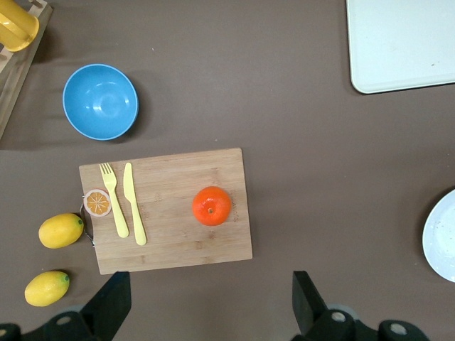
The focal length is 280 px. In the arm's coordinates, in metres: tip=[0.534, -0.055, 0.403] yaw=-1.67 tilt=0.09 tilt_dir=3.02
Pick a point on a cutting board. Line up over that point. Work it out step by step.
Cutting board: pixel (168, 181)
Going straight down, the gripper lands at: (224, 168)
Offset right in the picture ≈ -0.115 m
Offset up in the picture ≈ -0.024 m
Picture right, in the arm's axes = (cos(yaw), sin(yaw)) = (cos(-1.67), sin(-1.67)) = (-0.099, -0.995)
Picture up, in the arm's axes = (-sin(yaw), cos(yaw)) = (0.995, -0.099)
Move = offset right × picture right + offset up × picture up = -0.115 × (-0.099, -0.995) + (-0.024) × (0.995, -0.099) = (-0.012, 0.117) m
Goal = tip + move = (0.534, -0.055) + (-0.012, 0.117) = (0.522, 0.062) m
Distance to move = √((-0.012)² + 0.117²) = 0.118 m
Lined up before moving (within 0.02 m)? 0.118 ≥ 0.02, so no
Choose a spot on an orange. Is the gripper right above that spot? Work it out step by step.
Orange: pixel (212, 204)
Going straight down, the gripper lands at: (224, 168)
Offset right in the picture ≈ -0.023 m
Offset up in the picture ≈ -0.054 m
Picture right, in the arm's axes = (cos(yaw), sin(yaw)) = (cos(-1.67), sin(-1.67)) = (-0.099, -0.995)
Picture up, in the arm's axes = (-sin(yaw), cos(yaw)) = (0.995, -0.099)
Move = offset right × picture right + offset up × picture up = -0.023 × (-0.099, -0.995) + (-0.054) × (0.995, -0.099) = (-0.051, 0.028) m
Goal = tip + move = (0.534, -0.055) + (-0.051, 0.028) = (0.483, -0.027) m
Distance to move = √((-0.051)² + 0.028²) = 0.058 m
Lined up (within 0.02 m)? 0.058 ≥ 0.02, so no
